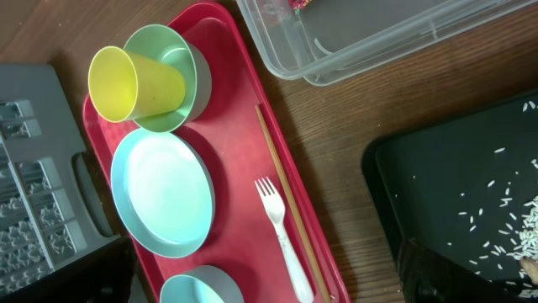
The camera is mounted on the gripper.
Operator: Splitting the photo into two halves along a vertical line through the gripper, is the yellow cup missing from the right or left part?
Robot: right
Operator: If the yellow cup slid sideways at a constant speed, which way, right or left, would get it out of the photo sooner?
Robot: left
